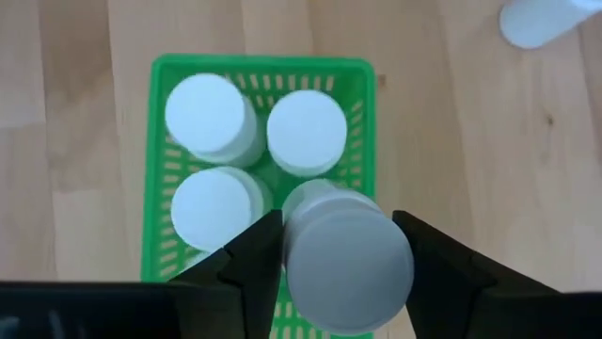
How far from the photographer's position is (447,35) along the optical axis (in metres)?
0.21

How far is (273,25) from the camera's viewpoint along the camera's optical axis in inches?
8.46

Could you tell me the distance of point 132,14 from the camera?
0.22m

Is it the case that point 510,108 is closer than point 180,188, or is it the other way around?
point 180,188

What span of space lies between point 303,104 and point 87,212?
0.569 feet

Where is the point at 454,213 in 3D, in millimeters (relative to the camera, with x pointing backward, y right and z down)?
(-206, 103, 28)

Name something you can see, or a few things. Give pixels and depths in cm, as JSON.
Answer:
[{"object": "green basket", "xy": [161, 80], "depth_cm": 15.1}]

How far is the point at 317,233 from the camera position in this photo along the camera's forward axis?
0.08 meters

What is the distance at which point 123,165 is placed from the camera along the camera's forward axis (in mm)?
208

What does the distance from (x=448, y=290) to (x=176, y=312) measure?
5.8 centimetres

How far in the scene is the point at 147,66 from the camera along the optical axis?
0.700 ft

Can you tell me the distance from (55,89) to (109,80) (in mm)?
38

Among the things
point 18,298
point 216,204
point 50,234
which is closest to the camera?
point 18,298

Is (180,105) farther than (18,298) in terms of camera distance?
Yes

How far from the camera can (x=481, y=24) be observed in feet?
0.71

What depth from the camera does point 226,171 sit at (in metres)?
0.14

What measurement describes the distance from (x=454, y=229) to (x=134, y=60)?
0.826 ft

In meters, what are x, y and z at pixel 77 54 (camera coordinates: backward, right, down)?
(-0.214, -0.161, -0.084)
